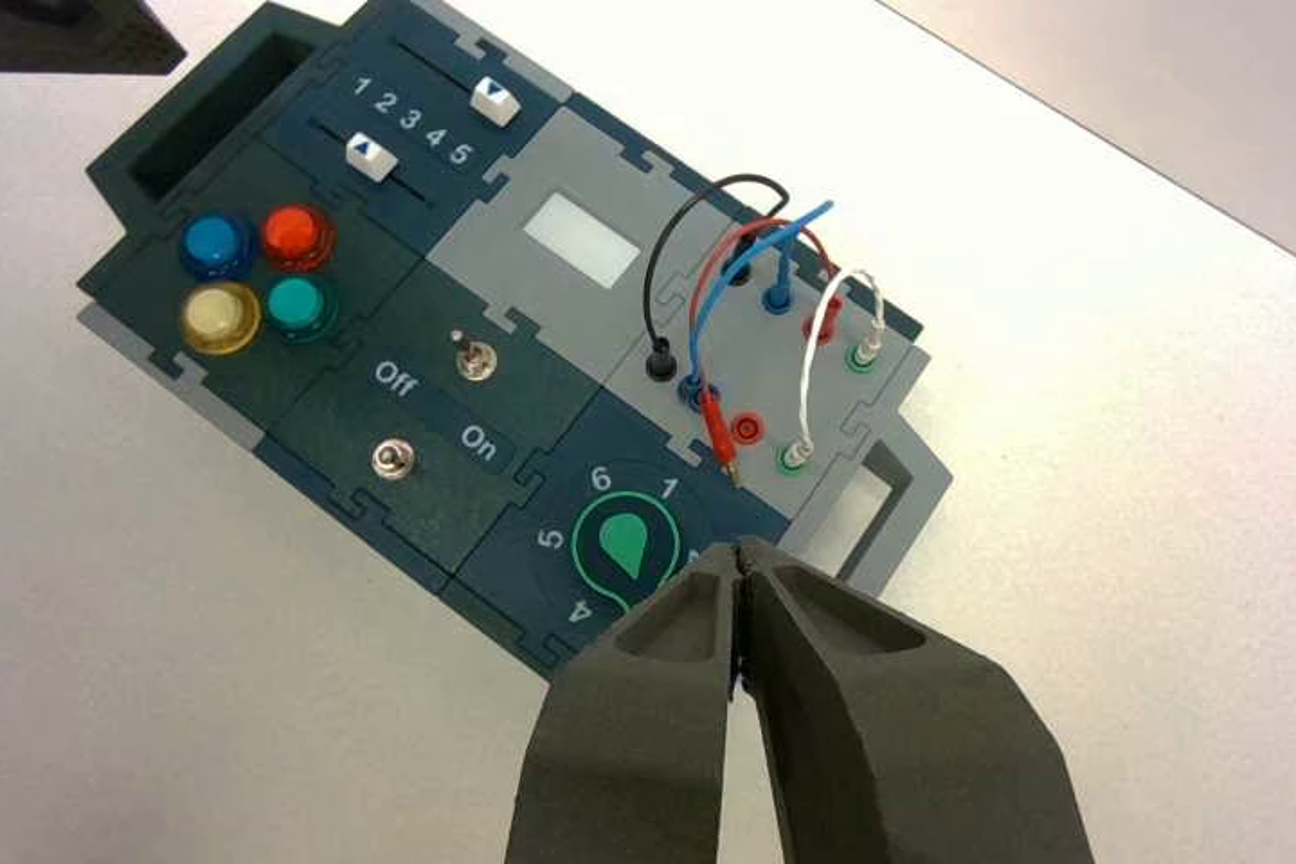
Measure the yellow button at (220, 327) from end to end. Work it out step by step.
Real span: about 2.9 cm
Endpoints: (220, 283), (220, 353)
Apparent span = 353 - 283 = 70 px
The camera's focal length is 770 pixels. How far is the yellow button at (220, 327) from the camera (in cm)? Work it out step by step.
Depth = focal length * real span / apparent span = 770 * 2.9 / 70 = 31.9 cm
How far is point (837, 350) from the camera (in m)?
0.34
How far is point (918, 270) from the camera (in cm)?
44.7
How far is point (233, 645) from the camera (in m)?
0.38
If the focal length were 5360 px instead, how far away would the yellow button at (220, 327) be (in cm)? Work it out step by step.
Depth = focal length * real span / apparent span = 5360 * 2.9 / 70 = 222.1 cm
